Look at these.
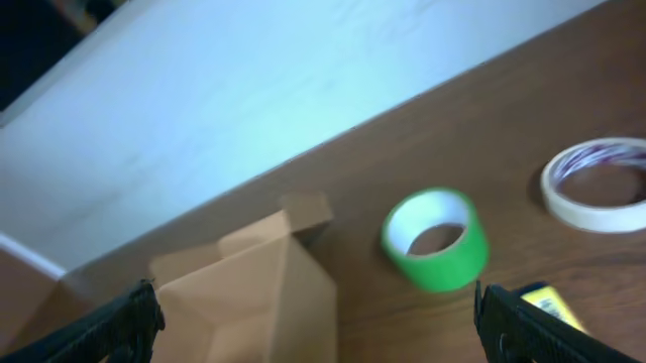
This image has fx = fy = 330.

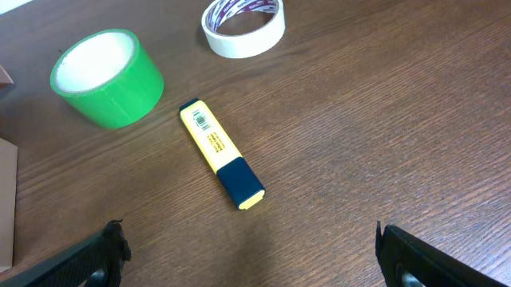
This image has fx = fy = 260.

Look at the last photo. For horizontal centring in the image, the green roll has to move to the right.
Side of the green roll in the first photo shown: right.
